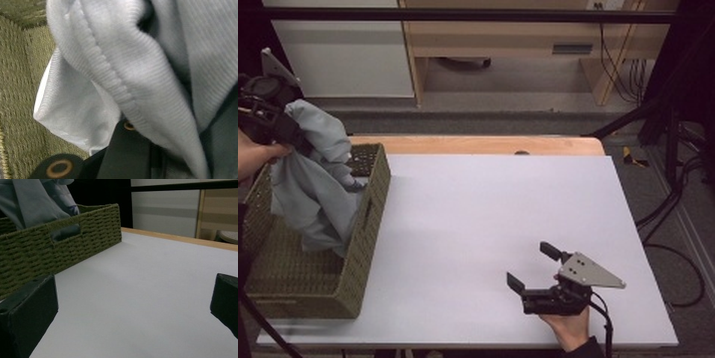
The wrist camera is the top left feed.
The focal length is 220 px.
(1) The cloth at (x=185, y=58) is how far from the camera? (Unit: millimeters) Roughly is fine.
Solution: about 62 mm
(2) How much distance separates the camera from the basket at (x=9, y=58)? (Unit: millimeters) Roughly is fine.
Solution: about 359 mm
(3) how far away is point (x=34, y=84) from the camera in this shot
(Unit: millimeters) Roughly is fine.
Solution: about 410 mm
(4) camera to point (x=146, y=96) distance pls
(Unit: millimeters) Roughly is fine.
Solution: about 62 mm
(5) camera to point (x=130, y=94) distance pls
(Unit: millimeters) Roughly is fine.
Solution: about 65 mm
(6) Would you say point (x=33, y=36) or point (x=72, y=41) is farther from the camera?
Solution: point (x=33, y=36)
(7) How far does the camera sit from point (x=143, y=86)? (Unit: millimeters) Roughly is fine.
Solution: about 62 mm
